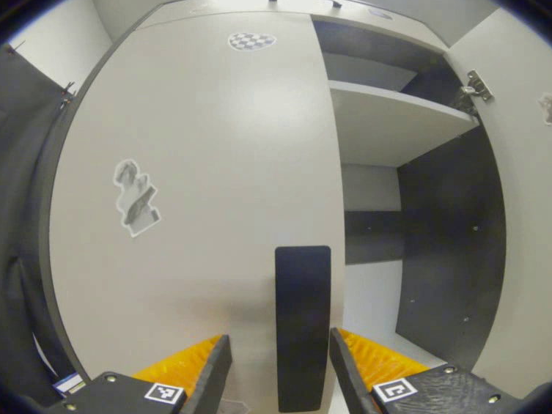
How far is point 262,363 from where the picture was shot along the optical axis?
138mm

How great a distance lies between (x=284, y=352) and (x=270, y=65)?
0.858ft

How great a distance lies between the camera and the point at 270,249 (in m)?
0.155

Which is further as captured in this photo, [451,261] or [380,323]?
[380,323]

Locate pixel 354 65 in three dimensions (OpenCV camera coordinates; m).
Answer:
(0.144, -0.300, 0.343)

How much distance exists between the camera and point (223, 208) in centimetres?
15.8

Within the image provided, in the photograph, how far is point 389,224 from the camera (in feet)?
1.449

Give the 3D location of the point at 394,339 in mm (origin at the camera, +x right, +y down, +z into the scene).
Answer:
(279, 347, 413)

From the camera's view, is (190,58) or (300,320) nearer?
(300,320)

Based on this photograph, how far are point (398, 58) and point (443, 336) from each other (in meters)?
0.563

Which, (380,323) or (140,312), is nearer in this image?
(140,312)

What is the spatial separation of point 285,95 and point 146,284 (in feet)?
0.666

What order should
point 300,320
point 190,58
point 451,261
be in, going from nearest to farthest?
point 300,320 → point 190,58 → point 451,261

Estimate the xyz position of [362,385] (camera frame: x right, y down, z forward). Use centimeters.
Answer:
(3.7, 8.6, 6.7)

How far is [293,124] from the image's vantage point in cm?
17.4

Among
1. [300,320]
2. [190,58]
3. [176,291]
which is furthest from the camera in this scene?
[190,58]

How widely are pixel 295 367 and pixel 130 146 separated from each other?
0.723 ft

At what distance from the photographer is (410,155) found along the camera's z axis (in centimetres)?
38.8

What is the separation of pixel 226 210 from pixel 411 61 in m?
0.423

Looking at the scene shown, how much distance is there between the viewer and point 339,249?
0.156 m

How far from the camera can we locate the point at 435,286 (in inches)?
13.01

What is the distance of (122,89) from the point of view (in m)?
0.174

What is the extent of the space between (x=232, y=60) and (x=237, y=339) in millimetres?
277
